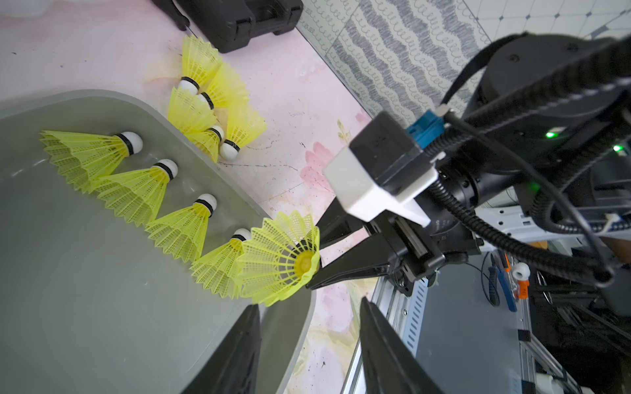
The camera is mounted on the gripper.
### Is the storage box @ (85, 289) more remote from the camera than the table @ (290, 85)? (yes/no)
no

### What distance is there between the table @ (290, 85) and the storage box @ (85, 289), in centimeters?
about 43.8cm

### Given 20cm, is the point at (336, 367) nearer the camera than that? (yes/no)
no

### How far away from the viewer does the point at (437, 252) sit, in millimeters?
about 155mm

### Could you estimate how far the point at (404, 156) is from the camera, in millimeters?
about 100mm

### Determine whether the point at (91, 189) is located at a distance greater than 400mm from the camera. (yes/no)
no

